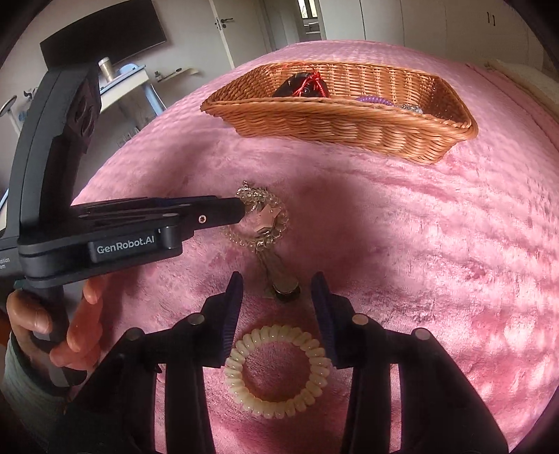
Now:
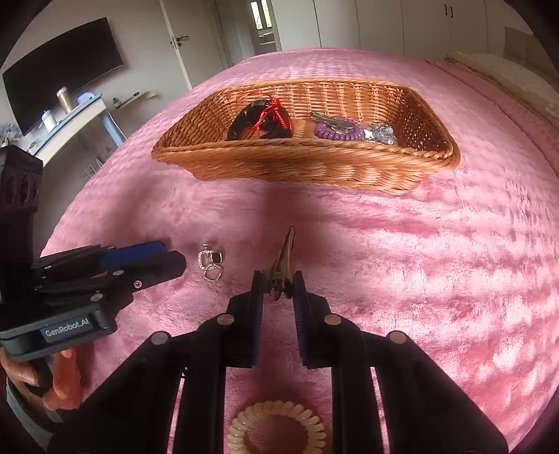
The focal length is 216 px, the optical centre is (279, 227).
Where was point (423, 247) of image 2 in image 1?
[441, 209]
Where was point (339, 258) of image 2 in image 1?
[362, 205]
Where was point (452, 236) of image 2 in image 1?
[470, 207]
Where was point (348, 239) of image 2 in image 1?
[372, 191]
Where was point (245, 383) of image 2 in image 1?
[257, 306]
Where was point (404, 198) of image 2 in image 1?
[427, 168]
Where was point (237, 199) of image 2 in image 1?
[274, 152]
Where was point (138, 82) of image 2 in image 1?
[181, 58]
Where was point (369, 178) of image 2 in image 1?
[396, 143]
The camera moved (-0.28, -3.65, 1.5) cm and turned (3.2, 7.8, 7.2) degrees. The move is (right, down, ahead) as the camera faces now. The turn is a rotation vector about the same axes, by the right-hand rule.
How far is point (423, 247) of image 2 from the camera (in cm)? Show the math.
In image 1: (441, 209)
Lens distortion: too large to triangulate
Depth by eye ≈ 13.7 cm
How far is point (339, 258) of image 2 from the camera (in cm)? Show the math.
In image 1: (362, 205)
Lens distortion: too large to triangulate
Depth by eye ≈ 14.6 cm
